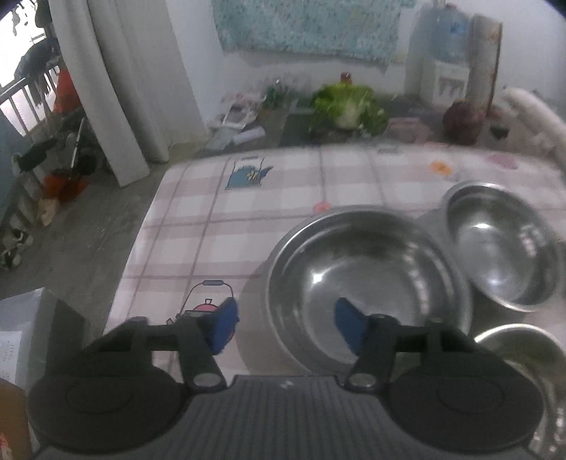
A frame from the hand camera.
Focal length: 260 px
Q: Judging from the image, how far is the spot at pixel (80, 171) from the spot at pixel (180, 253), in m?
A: about 1.932 m
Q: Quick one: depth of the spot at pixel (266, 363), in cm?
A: about 21.1 cm
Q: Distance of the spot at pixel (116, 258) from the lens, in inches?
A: about 39.4 in
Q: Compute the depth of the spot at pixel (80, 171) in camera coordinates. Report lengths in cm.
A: about 149.6 cm
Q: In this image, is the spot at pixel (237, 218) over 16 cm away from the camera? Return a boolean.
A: true
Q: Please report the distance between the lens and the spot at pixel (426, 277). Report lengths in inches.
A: about 8.5 in
